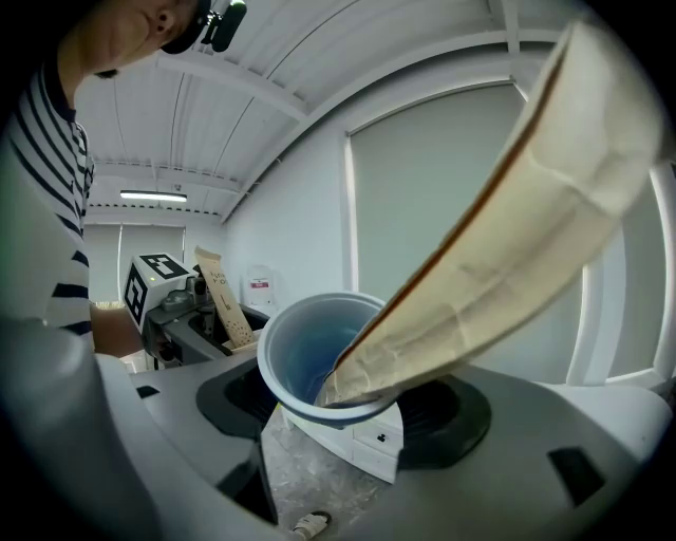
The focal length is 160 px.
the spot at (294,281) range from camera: 1.51 m
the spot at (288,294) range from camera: 1.57 m
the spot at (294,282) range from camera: 1.51 m
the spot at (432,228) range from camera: 0.88 m
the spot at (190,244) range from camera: 2.88 m
